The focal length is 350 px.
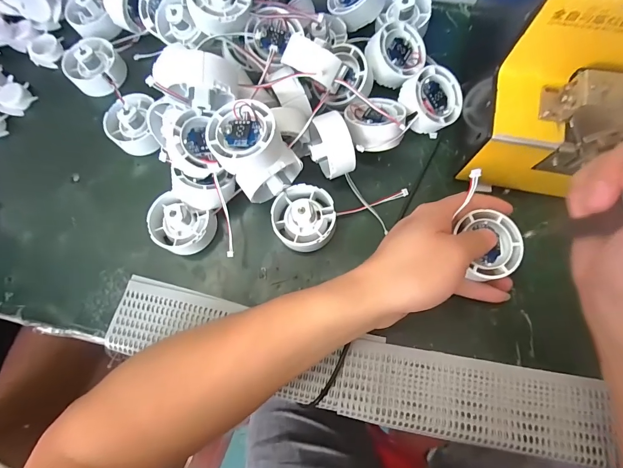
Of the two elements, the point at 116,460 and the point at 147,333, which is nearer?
the point at 116,460

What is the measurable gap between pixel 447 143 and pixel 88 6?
397mm

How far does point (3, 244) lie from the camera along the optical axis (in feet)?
1.065

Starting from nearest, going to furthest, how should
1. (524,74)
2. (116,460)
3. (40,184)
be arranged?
(116,460) → (524,74) → (40,184)

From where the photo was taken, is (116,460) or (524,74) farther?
(524,74)

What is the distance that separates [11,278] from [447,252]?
1.216 feet

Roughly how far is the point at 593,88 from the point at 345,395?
0.892 feet

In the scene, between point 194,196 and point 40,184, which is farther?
point 40,184

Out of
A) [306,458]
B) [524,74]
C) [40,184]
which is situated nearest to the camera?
[524,74]

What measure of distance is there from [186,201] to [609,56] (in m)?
0.327

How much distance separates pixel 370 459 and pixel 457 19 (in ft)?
1.831

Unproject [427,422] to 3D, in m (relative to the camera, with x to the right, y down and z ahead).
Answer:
(0.088, 0.143, 0.264)

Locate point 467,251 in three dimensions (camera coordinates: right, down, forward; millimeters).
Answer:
(104, 12, 231)

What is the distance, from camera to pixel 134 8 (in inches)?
14.10

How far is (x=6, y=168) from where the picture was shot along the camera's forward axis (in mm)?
348

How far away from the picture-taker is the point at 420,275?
0.713ft

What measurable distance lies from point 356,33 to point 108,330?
0.365 m

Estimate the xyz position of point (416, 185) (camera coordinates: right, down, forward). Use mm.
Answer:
(97, -45, 318)

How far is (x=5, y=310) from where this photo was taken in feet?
0.995

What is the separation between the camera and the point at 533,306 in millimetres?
282

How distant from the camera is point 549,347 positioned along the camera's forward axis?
272 mm

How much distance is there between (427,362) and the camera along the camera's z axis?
0.903 feet

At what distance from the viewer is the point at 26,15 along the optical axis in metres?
0.376
